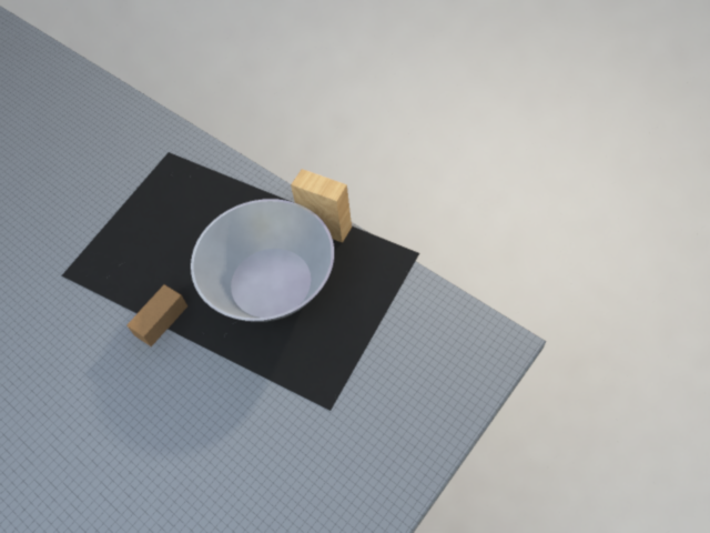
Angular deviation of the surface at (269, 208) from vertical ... 24°
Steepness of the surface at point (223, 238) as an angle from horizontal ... 63°
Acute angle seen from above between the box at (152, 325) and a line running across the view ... 56°
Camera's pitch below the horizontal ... 58°
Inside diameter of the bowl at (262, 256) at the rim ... 0.203m
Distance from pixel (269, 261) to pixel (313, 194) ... 0.136m
